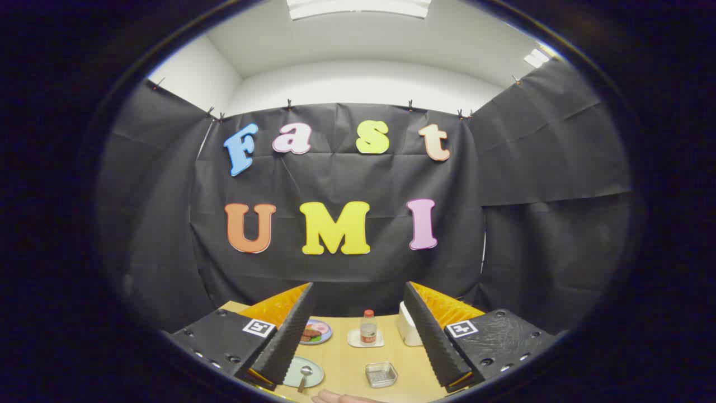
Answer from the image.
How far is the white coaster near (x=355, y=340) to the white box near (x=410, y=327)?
about 264 millimeters
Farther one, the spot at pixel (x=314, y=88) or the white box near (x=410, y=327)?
the spot at pixel (x=314, y=88)
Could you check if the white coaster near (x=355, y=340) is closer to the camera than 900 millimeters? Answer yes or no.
yes
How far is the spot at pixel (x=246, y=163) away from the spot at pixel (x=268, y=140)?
about 200 millimeters
